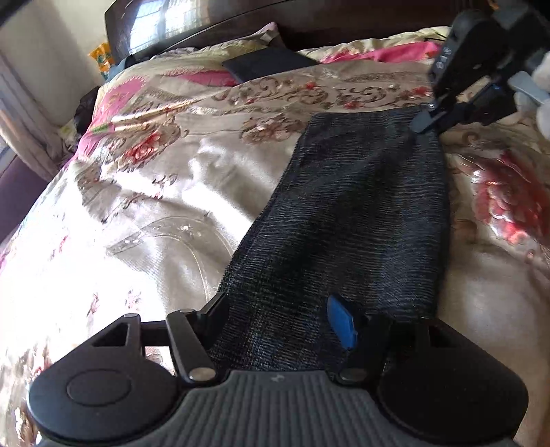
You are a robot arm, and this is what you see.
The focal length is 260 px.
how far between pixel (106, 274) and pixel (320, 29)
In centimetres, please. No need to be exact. 68
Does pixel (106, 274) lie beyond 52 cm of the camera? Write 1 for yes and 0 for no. 0
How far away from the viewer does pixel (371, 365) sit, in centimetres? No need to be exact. 6
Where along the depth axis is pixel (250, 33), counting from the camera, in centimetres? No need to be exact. 57
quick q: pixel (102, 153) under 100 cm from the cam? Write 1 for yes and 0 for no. 1
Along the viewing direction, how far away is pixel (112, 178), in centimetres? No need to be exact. 44
